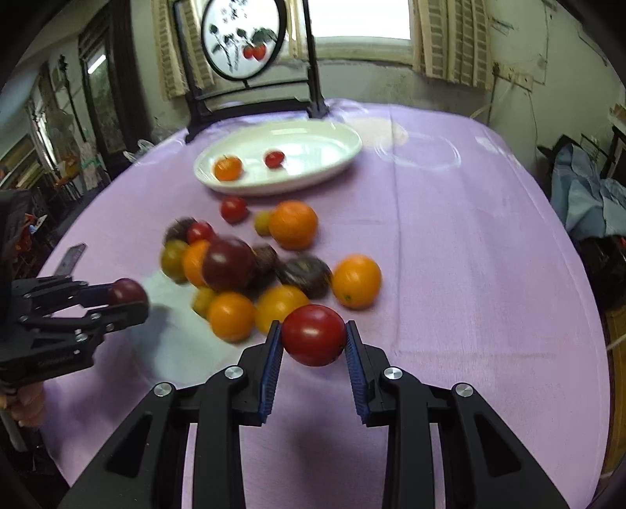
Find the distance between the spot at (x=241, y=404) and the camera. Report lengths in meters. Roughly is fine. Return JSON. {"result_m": 0.06}
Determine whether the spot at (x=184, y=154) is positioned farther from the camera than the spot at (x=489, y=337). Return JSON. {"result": true}
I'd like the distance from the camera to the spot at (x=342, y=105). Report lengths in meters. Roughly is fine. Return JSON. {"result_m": 0.53}
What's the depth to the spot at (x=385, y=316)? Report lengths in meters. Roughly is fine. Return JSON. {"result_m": 0.17}
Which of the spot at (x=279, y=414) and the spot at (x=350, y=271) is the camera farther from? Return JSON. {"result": "spot at (x=350, y=271)"}
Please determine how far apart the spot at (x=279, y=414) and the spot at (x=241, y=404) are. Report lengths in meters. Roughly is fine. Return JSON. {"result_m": 0.09}
